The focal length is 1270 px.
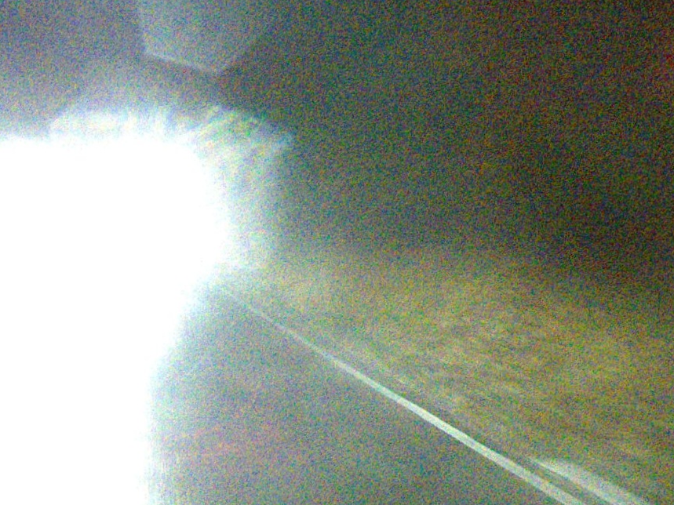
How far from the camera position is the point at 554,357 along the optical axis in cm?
1379

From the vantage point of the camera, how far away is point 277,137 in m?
58.7

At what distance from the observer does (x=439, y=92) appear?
32.3 metres

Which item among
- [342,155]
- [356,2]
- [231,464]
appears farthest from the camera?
[356,2]

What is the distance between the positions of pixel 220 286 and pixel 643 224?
1994 centimetres

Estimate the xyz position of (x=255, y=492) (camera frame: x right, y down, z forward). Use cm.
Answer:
(-49, 137, 761)

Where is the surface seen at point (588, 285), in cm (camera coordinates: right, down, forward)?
(306, 37, 1600)

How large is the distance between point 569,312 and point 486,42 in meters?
6.85

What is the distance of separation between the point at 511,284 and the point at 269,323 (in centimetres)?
501

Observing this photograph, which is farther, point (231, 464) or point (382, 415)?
point (382, 415)

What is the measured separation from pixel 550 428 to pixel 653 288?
4612mm

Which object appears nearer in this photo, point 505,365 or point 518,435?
point 518,435

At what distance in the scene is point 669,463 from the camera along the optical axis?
8.32 meters

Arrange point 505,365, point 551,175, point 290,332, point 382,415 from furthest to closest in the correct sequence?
point 551,175 > point 290,332 > point 505,365 > point 382,415

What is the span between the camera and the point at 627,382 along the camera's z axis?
1190cm

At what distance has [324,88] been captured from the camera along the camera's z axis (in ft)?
134

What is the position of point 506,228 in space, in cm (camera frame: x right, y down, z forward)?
(302, -42, 2319)

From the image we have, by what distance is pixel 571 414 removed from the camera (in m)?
10.8

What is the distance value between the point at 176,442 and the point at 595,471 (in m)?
3.01

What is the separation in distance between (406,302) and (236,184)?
58192mm

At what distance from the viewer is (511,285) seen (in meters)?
18.4

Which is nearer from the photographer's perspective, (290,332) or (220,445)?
(220,445)

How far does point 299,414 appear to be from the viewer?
36.2 ft
